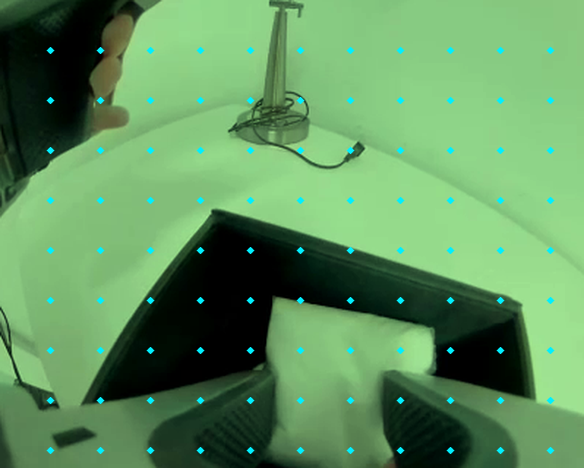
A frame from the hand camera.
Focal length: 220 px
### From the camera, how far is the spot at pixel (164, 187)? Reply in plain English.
I'd say 12.4in.

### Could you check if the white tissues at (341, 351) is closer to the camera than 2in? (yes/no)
No.

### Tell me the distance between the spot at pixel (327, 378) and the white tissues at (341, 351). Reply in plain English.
Close to 0.6in.

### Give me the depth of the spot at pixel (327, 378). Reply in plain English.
It's 3.6in away.

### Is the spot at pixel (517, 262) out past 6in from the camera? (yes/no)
Yes.

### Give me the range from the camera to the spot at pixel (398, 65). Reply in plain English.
Around 13.5in.

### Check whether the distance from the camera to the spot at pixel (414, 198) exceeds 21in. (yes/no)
No.

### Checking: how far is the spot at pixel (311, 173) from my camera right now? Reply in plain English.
About 13.9in from the camera.

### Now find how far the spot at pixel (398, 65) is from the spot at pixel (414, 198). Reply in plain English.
Somewhere around 10.5in.

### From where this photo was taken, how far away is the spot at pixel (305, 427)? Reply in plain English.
3.3in, roughly.

